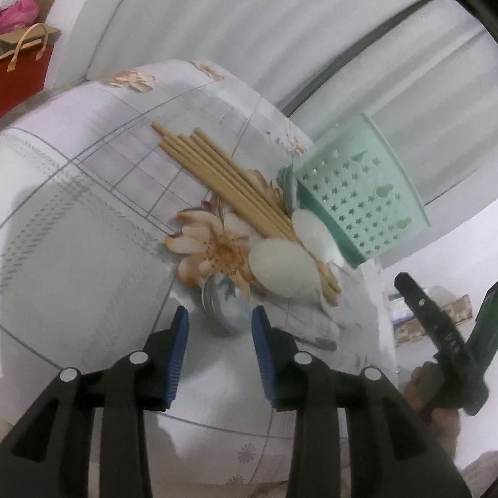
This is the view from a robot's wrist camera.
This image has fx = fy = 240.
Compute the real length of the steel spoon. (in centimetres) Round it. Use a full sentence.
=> The span of the steel spoon along its longest direction is 4 centimetres.
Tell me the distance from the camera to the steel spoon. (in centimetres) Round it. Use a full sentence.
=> From where the picture was taken, the steel spoon is about 13 centimetres away.
